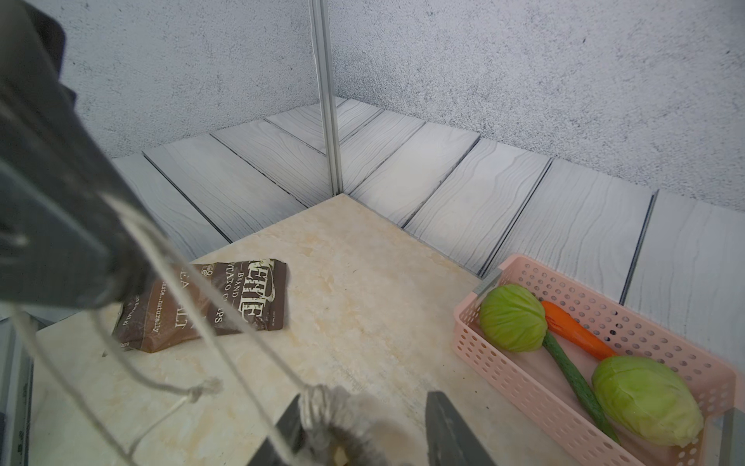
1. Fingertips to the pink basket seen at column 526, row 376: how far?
Measured at the fingertips, my distance to the pink basket seen at column 526, row 376 is 30.7 centimetres.
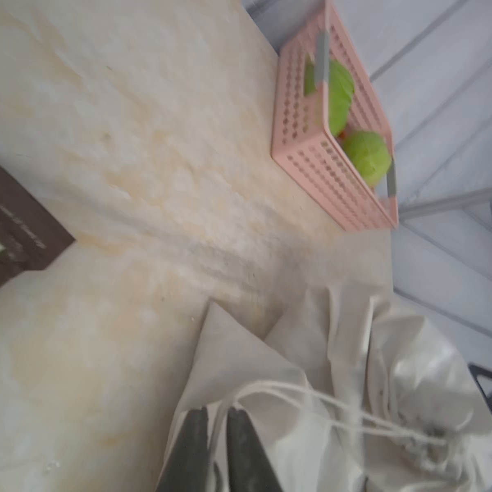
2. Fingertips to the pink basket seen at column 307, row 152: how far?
Measured at the fingertips, my distance to the pink basket seen at column 307, row 152 is 32.5 centimetres.
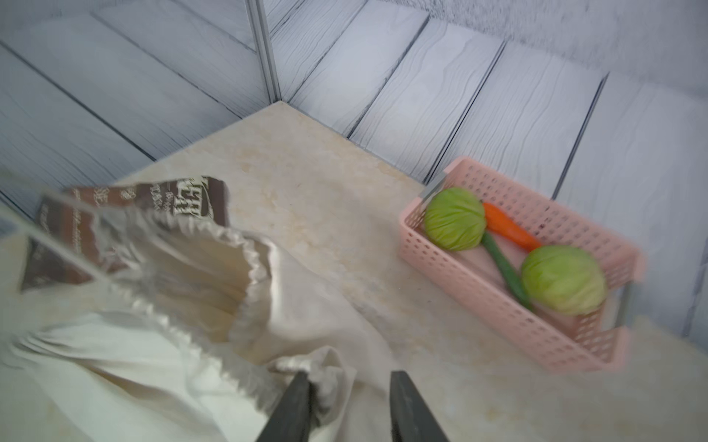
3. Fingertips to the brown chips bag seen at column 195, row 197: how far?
Measured at the fingertips, my distance to the brown chips bag seen at column 195, row 197 is 44.0 centimetres.
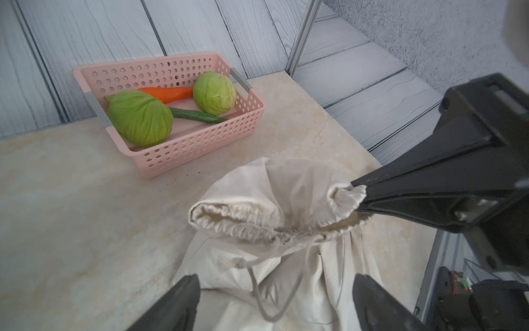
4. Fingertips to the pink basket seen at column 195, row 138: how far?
Measured at the fingertips, my distance to the pink basket seen at column 195, row 138 is 29.8 centimetres.
